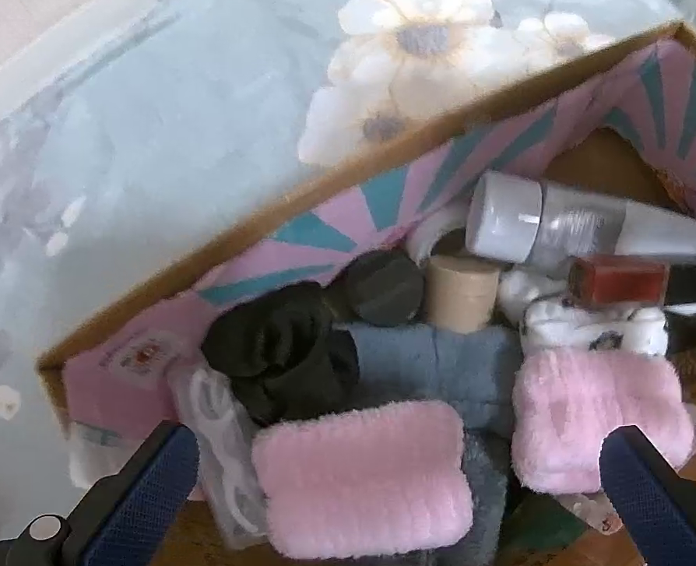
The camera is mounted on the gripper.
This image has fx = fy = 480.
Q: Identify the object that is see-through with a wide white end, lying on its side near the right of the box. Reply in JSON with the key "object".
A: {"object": "squeeze tube"}
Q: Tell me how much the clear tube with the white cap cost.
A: Can't tell from the photo.
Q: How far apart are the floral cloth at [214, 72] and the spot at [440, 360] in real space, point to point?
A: roughly 22.9 cm
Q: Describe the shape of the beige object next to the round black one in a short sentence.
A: It is a short cylinder.
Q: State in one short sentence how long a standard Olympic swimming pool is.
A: A standard Olympic swimming pool is 50 metres long.
